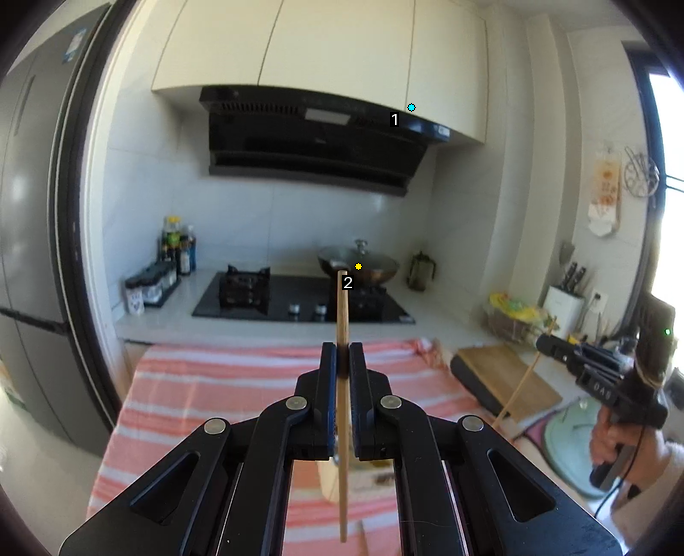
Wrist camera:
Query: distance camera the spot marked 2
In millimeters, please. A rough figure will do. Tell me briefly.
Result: Roughly 888 mm from the viewpoint.
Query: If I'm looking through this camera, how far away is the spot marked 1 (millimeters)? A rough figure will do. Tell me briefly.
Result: Estimated at 750 mm.
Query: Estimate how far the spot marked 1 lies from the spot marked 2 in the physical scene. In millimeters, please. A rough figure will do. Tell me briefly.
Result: Around 604 mm, point to point.
